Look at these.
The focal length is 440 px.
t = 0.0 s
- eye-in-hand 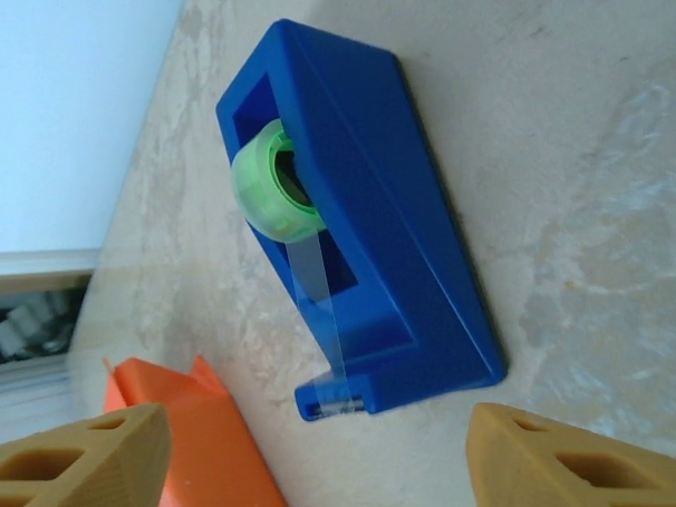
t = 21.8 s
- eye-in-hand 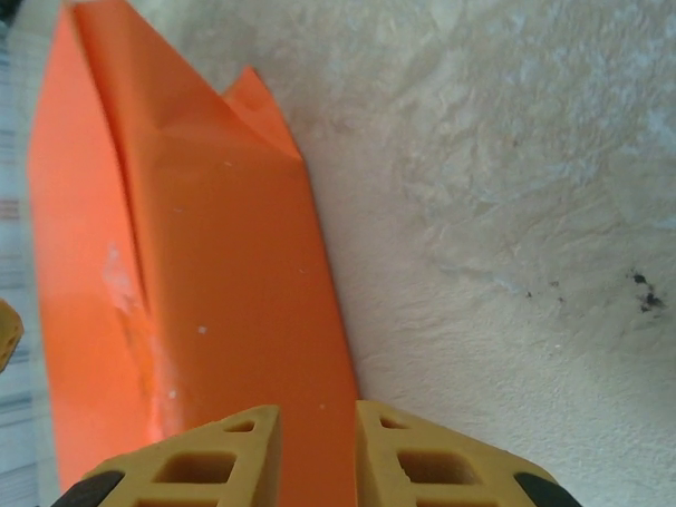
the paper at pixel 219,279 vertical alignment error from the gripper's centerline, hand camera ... 9 mm up
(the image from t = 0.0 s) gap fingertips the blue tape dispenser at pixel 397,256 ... 77 mm
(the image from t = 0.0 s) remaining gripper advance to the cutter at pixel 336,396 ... 43 mm
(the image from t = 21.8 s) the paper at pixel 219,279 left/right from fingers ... 30 mm to the left
